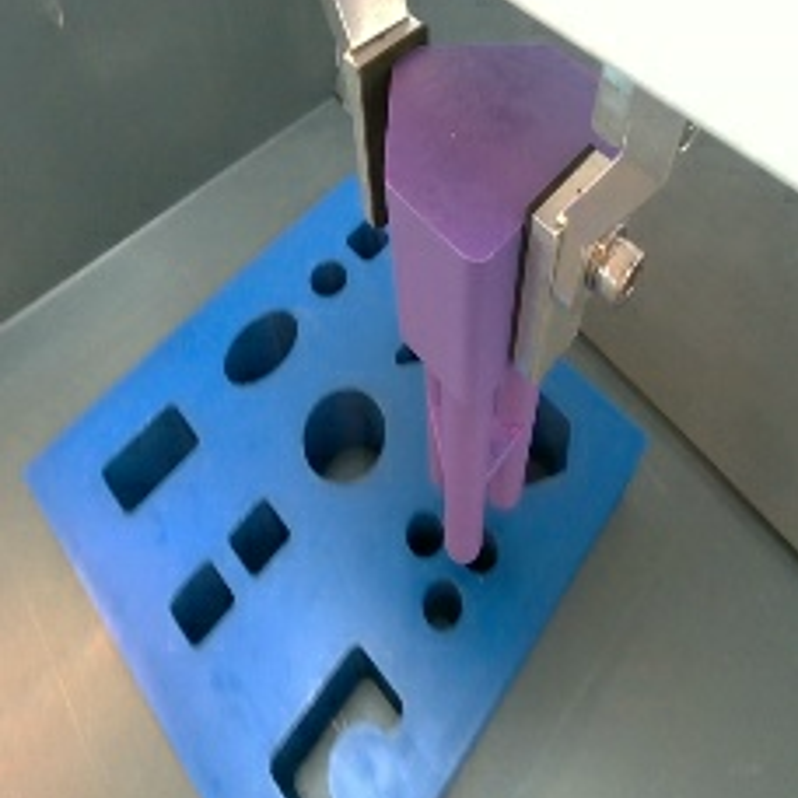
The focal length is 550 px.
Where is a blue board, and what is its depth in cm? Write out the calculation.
Pixel: (250, 516)
Endpoints: (155, 351), (499, 695)
Span in the image = √((499 − 155)² + (695 − 351)²) = 486 px
True span ≈ 22.7 cm
Distance = focal length × true span ÷ span in the image = 550 × 22.7 ÷ 486 = 25.7 cm
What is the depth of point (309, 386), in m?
0.30
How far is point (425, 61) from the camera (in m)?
0.13
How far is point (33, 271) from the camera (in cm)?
37.4
